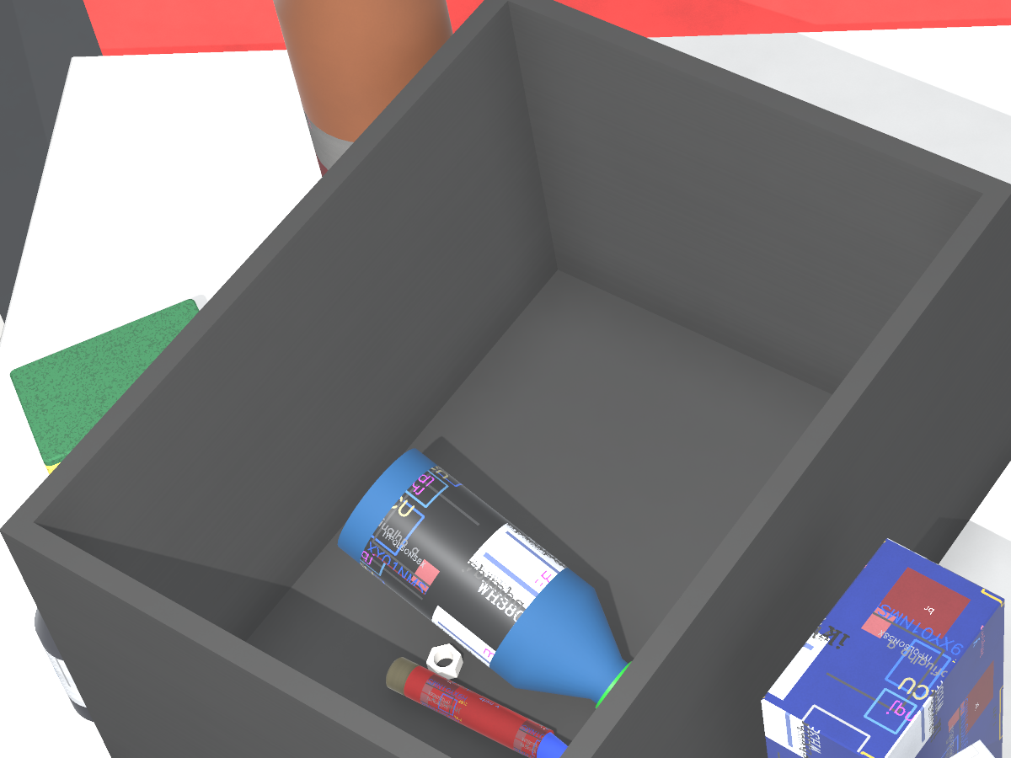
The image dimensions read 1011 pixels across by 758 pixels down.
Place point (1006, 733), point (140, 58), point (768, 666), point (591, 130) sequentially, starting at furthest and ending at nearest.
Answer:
point (140, 58) > point (591, 130) > point (1006, 733) > point (768, 666)

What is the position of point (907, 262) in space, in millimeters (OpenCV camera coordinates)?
(201, -58, 1368)

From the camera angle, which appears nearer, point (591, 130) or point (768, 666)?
point (768, 666)

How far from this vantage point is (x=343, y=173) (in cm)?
135.4

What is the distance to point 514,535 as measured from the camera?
138.7cm

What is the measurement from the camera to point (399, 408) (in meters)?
1.492

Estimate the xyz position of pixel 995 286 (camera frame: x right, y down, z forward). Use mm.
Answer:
(237, -45, 1324)

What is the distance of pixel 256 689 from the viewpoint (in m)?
1.192

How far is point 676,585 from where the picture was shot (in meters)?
1.438

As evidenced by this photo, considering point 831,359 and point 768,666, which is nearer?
point 768,666

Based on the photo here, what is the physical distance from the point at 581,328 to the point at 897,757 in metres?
0.436

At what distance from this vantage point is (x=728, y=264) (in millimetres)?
1469

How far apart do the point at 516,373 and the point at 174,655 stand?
0.372 m

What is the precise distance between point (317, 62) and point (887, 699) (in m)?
0.461

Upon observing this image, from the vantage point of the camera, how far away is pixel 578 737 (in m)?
1.139

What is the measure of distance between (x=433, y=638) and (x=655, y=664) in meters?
0.301

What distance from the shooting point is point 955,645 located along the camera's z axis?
47.23 inches

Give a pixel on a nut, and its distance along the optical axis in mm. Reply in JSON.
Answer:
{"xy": [441, 654], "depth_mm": 1427}
